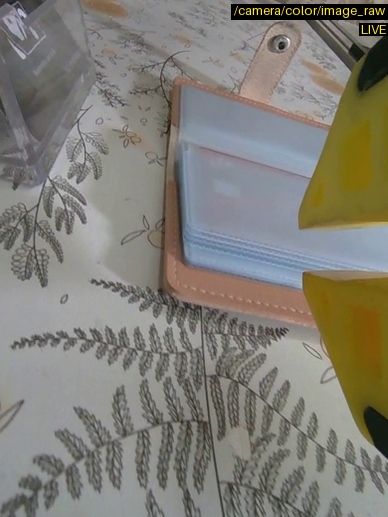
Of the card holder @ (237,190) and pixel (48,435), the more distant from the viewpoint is the card holder @ (237,190).
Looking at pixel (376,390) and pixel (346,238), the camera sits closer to pixel (376,390).
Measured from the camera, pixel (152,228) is 13 centimetres away.
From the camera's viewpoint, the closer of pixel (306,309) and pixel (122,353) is pixel (122,353).
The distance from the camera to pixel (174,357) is 10 centimetres.
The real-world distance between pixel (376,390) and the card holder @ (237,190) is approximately 10 centimetres.
